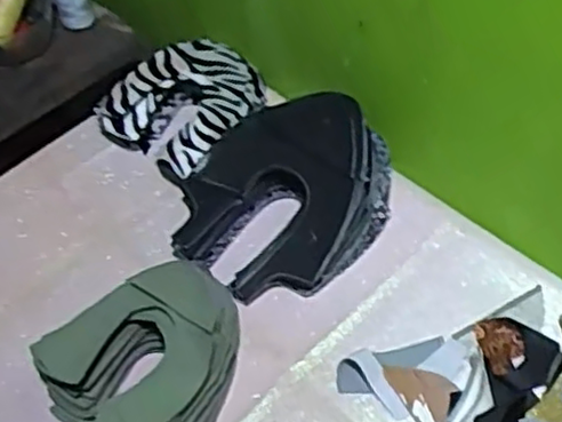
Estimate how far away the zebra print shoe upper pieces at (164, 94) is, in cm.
94.3
